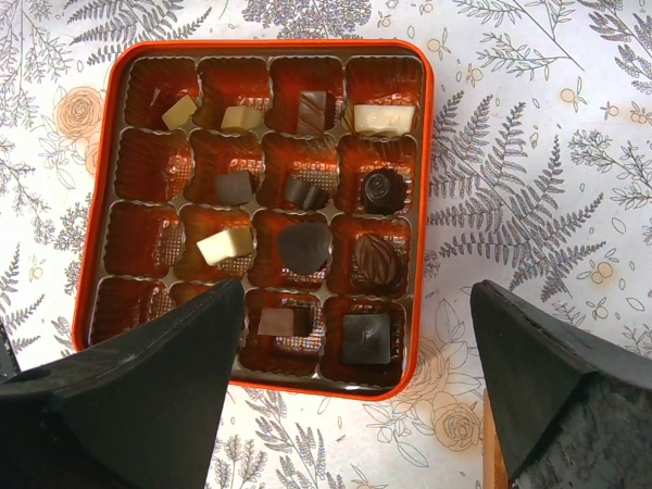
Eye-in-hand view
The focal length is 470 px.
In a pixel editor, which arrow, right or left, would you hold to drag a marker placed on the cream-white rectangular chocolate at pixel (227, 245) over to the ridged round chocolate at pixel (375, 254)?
right

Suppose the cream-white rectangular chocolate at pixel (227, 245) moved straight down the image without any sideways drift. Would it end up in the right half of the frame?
no

